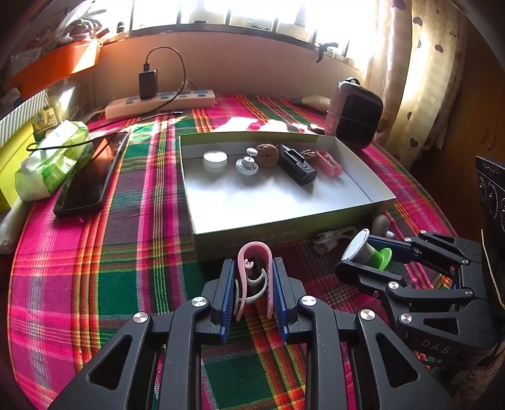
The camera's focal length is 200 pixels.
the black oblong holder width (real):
2.9 centimeters
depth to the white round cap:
20.5 centimeters
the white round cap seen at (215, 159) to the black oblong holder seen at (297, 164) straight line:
9.7 centimeters
